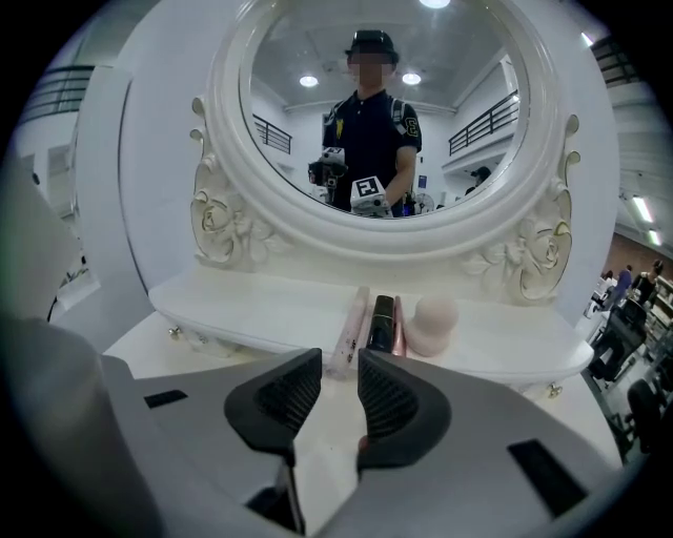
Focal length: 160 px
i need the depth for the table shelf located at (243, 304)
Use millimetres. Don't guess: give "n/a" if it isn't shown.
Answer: 178
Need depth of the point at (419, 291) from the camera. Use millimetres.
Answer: 207
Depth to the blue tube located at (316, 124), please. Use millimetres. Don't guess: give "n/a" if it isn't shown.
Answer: n/a
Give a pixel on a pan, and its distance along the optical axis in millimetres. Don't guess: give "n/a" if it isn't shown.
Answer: n/a
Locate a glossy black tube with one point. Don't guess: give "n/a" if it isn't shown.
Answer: (382, 322)
